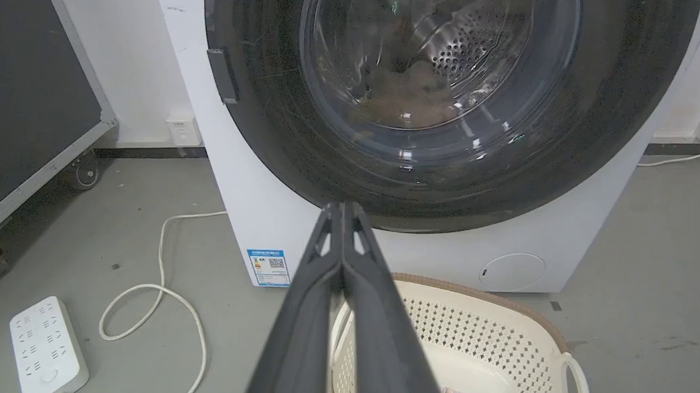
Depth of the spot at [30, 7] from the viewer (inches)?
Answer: 29.6 in
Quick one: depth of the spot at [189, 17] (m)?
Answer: 0.355 m
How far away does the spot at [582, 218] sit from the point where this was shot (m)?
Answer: 0.508 m
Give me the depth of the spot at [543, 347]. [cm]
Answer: 45.5 cm
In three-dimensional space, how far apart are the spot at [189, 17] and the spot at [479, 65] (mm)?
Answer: 351 mm
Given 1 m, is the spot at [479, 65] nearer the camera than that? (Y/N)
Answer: Y
